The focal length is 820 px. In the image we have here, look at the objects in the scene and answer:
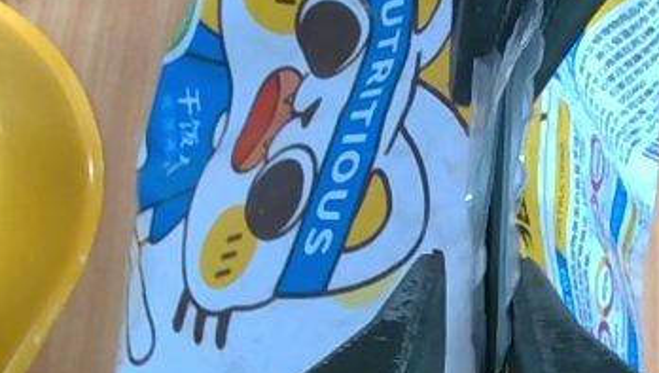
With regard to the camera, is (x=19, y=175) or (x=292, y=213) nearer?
(x=292, y=213)

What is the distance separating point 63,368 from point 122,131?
0.11 meters

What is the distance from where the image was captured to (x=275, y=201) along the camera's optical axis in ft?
0.71

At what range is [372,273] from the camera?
18.9cm

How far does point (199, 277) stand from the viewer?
232 mm

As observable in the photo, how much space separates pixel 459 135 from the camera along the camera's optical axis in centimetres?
18.2

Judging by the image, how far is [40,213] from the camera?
37.8 centimetres

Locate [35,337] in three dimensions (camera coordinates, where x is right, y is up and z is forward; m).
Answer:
(-0.126, -0.066, 0.388)

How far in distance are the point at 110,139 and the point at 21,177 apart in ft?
0.16

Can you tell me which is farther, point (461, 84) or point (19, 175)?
point (19, 175)

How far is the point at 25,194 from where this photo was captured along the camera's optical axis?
371mm

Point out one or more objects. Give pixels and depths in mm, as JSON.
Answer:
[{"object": "bag", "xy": [311, 125], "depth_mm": 215}]

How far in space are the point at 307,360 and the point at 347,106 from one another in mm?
63

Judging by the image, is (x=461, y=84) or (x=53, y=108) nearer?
(x=461, y=84)

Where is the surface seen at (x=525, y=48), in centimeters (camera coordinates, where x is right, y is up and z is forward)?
(3.2, 2.3, 13.1)

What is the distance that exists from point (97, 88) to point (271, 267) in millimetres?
228

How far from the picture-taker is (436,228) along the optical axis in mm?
180

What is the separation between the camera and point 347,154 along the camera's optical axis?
0.20m
